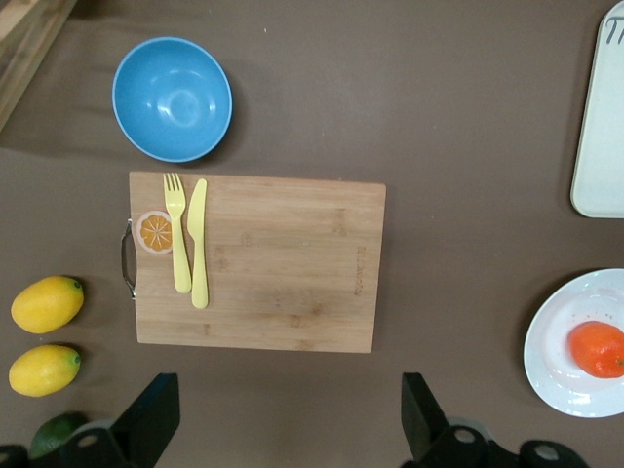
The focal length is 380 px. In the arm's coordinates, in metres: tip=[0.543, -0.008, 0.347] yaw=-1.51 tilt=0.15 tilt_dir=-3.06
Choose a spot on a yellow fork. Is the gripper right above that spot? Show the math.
Yellow fork: at (174, 190)
Where the gripper would land: (306, 224)
Error right in the image: about -0.168 m
Error up in the image: about 0.047 m
Image right, in the arm's axes = (cos(yaw), sin(yaw)) = (cos(-1.51), sin(-1.51)) = (0.061, -0.998)
Image up, in the arm's axes = (-sin(yaw), cos(yaw)) = (0.998, 0.061)
Move = error right * image right + error up * image up = -0.168 * (0.061, -0.998) + 0.047 * (0.998, 0.061) = (0.037, 0.171) m
Goal = tip + move = (0.543, -0.008) + (0.037, 0.171) = (0.580, 0.163) m
Distance to move = sqrt(0.037^2 + 0.171^2) = 0.175 m
Lined up (within 0.02 m)? 0.175 >= 0.02, so no
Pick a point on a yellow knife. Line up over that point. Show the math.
Yellow knife: at (200, 296)
Where the gripper would land: (306, 224)
Error right in the image: about -0.145 m
Error up in the image: about -0.096 m
Image right, in the arm's axes = (cos(yaw), sin(yaw)) = (cos(-1.51), sin(-1.51)) = (0.061, -0.998)
Image up, in the arm's axes = (-sin(yaw), cos(yaw)) = (0.998, 0.061)
Move = error right * image right + error up * image up = -0.145 * (0.061, -0.998) + (-0.096) * (0.998, 0.061) = (-0.105, 0.139) m
Goal = tip + move = (0.543, -0.008) + (-0.105, 0.139) = (0.438, 0.131) m
Distance to move = sqrt((-0.105)^2 + 0.139^2) = 0.174 m
Lined up to begin with (within 0.02 m)? 0.174 >= 0.02, so no
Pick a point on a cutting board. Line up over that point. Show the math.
Cutting board: at (293, 244)
Where the gripper would land: (306, 224)
Error right in the image: about -0.017 m
Error up in the image: about -0.026 m
Image right, in the arm's axes = (cos(yaw), sin(yaw)) = (cos(-1.51), sin(-1.51)) = (0.061, -0.998)
Image up, in the arm's axes = (-sin(yaw), cos(yaw)) = (0.998, 0.061)
Move = error right * image right + error up * image up = -0.017 * (0.061, -0.998) + (-0.026) * (0.998, 0.061) = (-0.027, 0.015) m
Goal = tip + move = (0.543, -0.008) + (-0.027, 0.015) = (0.516, 0.007) m
Distance to move = sqrt((-0.027)^2 + 0.015^2) = 0.031 m
Lined up to begin with (within 0.02 m)? 0.031 >= 0.02, so no
